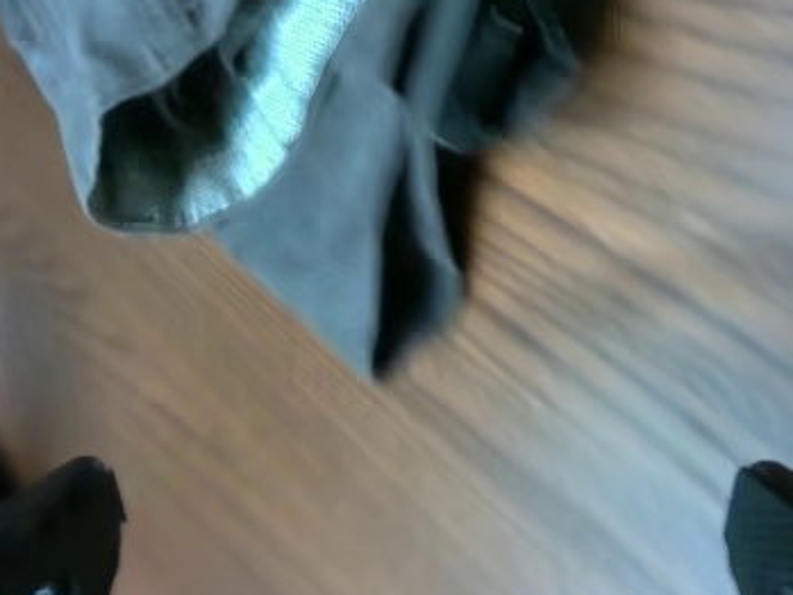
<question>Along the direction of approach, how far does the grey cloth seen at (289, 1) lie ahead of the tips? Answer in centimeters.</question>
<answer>About 10.7 cm.</answer>
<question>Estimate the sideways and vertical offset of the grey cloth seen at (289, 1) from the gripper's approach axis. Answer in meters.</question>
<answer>The sideways and vertical offset from the gripper's axis to the grey cloth seen at (289, 1) is 0.032 m to the left and 0.048 m up.</answer>
